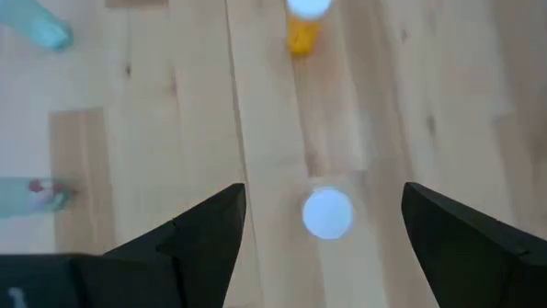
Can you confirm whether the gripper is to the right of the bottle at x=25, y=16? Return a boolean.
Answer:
true
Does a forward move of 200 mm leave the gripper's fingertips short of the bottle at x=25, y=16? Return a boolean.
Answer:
false
